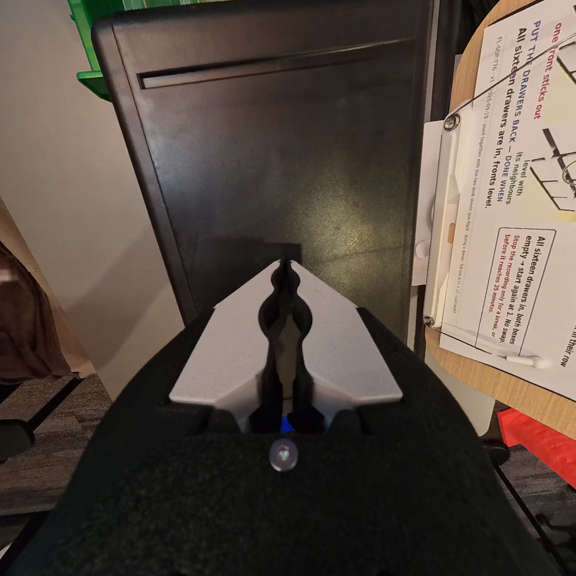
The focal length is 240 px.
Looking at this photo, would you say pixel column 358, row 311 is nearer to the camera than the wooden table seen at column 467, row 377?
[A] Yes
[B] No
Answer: A
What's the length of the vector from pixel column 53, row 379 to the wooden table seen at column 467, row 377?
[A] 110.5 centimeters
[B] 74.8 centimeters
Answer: B
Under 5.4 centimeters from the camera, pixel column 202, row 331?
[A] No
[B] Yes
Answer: A
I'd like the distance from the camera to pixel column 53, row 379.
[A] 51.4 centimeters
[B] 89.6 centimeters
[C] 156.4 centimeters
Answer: A
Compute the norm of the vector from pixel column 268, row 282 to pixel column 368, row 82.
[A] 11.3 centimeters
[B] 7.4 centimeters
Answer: A
